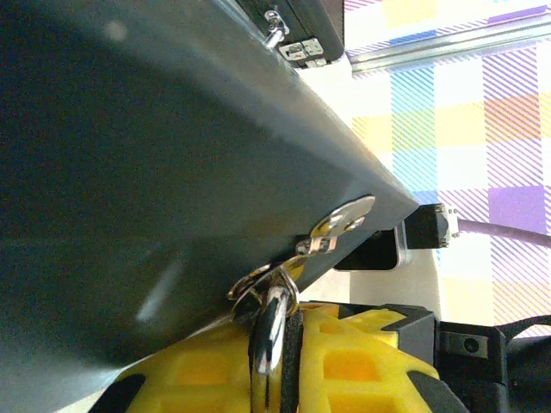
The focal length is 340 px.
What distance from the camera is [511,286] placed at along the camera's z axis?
618mm

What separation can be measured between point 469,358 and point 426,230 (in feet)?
0.197

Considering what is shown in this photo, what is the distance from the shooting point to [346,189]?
78 mm

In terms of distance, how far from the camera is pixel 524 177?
2.048 ft

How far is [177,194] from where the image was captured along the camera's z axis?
51 mm

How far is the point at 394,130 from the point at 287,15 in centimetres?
50.9

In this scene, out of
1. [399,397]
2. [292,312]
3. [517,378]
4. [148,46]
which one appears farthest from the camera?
[517,378]

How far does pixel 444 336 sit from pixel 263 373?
0.128m

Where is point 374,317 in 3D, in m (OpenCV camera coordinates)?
(0.040, 0.042, 0.130)

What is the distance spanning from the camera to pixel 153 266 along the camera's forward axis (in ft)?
0.199

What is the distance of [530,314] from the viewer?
602mm

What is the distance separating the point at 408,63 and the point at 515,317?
0.543m

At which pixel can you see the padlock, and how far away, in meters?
(266, 323), 0.068 meters

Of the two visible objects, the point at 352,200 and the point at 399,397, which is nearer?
the point at 399,397

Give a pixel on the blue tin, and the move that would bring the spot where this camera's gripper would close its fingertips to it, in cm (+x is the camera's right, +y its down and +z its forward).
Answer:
[128, 172], offset (-1.9, -4.0, -4.9)

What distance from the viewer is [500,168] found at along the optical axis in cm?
64.3

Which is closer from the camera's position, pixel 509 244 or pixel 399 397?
pixel 399 397

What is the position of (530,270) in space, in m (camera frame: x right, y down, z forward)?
(0.473, 0.115, 0.608)

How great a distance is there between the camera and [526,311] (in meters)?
0.606
